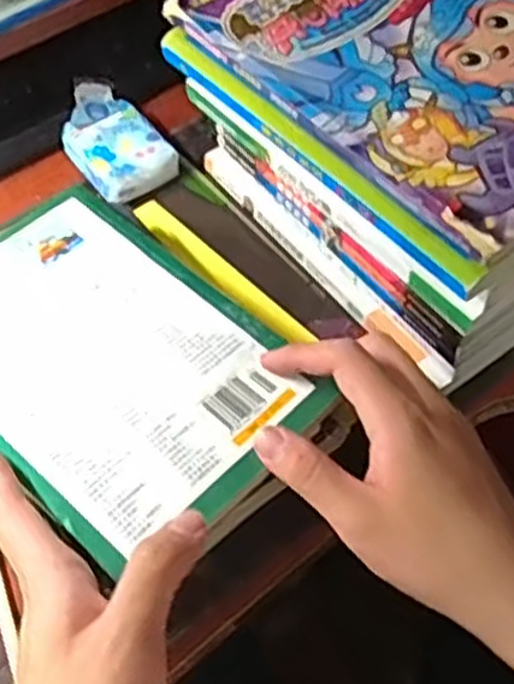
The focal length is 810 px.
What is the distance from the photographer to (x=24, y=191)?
0.579 metres

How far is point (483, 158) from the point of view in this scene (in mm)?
378

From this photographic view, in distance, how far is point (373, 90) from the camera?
40.7cm

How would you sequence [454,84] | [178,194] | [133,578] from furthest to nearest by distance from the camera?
[178,194]
[454,84]
[133,578]

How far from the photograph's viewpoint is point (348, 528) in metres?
0.366

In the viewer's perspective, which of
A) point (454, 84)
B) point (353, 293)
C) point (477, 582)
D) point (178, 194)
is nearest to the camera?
point (477, 582)

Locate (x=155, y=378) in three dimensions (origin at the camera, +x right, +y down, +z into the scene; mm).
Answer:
(-52, 19, 414)

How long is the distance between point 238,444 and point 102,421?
0.224 feet

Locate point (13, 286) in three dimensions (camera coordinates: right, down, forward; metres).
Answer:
(-0.133, -0.030, 0.446)

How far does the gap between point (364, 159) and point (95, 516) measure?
8.18 inches

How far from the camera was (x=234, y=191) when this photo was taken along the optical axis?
55.7cm

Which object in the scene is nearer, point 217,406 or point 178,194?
point 217,406

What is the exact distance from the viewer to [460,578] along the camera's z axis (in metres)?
0.344

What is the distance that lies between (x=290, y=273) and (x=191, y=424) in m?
0.164

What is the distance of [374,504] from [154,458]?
0.107 m

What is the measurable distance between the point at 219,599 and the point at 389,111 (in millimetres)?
258

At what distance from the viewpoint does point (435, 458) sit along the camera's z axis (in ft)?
1.189

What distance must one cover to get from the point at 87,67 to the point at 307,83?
10.23 inches

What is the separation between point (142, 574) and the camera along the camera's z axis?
0.984 ft

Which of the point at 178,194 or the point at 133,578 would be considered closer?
the point at 133,578

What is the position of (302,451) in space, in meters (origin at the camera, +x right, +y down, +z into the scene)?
(0.021, 0.051, 0.374)

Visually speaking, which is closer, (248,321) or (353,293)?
(248,321)

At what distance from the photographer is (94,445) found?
15.40 inches
